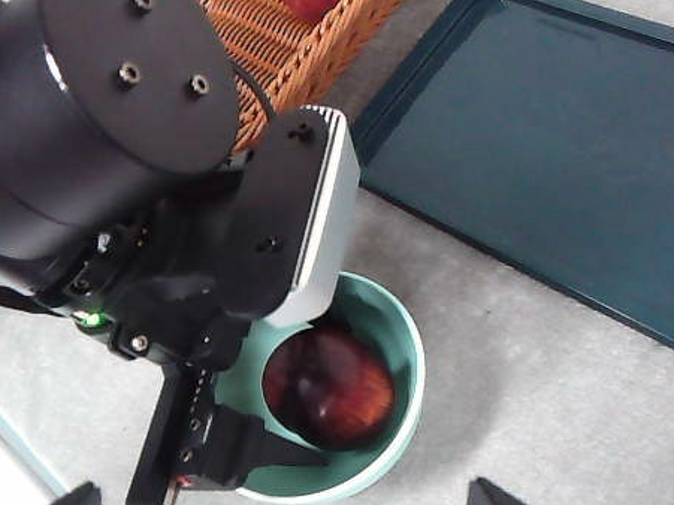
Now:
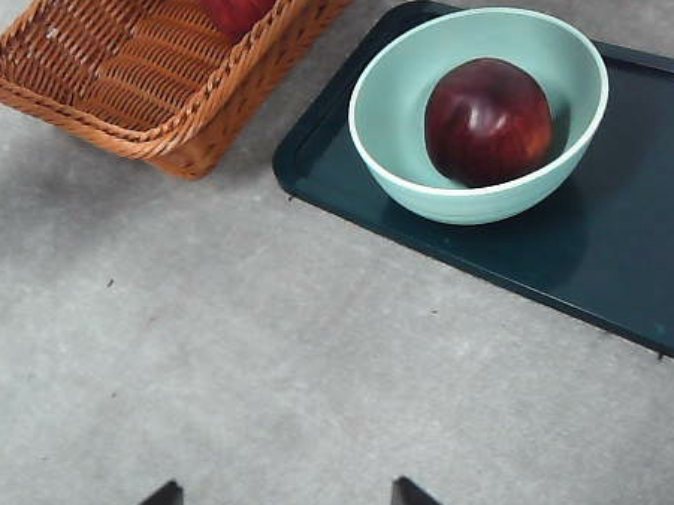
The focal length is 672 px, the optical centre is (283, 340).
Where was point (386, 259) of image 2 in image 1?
[445, 255]
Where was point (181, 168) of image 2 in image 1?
hidden
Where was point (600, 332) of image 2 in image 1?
[651, 343]
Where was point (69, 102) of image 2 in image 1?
hidden
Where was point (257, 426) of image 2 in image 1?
hidden
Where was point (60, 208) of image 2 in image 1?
hidden
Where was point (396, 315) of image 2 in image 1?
[451, 314]
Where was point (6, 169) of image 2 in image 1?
hidden
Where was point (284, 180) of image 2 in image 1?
hidden
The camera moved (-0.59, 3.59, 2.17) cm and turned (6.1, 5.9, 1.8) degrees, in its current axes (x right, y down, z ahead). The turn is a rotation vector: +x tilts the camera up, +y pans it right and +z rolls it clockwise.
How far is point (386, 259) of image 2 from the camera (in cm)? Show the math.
Match in image 1: (445, 255)
Lens distortion: small
Corrected for the turn = (445, 255) rotated by (-6.1, -5.9, -1.8) degrees = (371, 324)
Shift in y = 324 - 259 = 65 px
Pixels from centre = 324 - 340 = -16 px
Depth = (focal length * move down - pixels from centre * move ahead) / shift = (672 * 3.59 - (-16) * 2.17) / 65 = (2412.48 - (-34.72)) / 65 = 2447.2 / 65 = 37.6 cm
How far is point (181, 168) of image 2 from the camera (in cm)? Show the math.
Match in image 1: hidden, so can't triangulate
Estimated depth ≈ 41.9 cm
